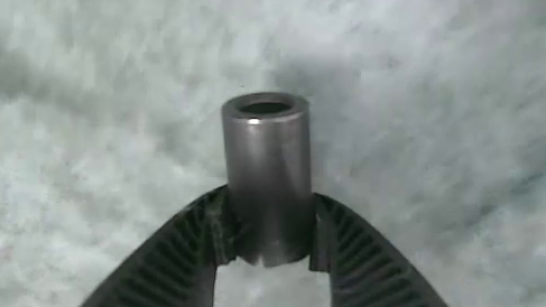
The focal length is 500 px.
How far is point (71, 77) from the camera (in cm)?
11.6
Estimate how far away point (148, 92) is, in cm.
12.0
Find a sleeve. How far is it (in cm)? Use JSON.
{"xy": [266, 163], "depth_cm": 10.3}
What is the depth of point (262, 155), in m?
0.102
